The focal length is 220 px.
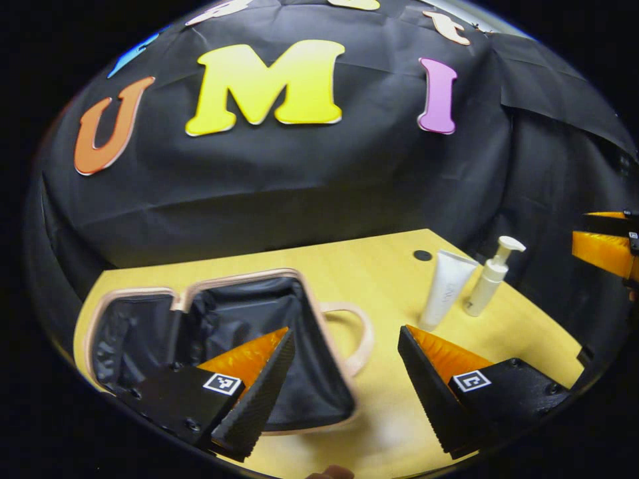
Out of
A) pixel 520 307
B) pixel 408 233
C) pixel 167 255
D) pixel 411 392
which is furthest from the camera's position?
pixel 408 233

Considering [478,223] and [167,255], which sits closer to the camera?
[167,255]

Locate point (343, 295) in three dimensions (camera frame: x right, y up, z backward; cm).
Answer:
(4.5, -12.3, -39.2)

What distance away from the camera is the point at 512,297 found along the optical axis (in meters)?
0.326

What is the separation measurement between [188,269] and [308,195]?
0.384 meters

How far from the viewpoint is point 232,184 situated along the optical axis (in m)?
0.442

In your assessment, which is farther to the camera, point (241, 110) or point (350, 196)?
point (350, 196)

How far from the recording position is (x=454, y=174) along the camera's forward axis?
0.545 m

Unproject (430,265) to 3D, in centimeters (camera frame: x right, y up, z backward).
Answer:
(27.0, -7.2, -45.9)

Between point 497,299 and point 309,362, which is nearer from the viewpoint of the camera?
point 309,362

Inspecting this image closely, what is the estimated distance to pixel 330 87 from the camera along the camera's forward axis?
0.366m

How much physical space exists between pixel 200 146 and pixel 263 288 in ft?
1.232

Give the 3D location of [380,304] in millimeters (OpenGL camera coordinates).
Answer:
(111, -138, -365)

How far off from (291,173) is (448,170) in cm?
47.5

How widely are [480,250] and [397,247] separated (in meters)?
0.458

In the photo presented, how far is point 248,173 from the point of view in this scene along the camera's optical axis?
0.439 metres

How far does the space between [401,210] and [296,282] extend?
15.53 inches

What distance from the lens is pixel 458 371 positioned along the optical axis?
2.47 inches

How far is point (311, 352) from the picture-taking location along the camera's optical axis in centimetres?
27.1

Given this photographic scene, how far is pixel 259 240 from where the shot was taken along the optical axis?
538 millimetres

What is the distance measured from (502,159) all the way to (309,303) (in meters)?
0.869

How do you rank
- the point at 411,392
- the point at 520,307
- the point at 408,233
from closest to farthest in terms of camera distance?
the point at 411,392
the point at 520,307
the point at 408,233

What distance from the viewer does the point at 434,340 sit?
0.327ft
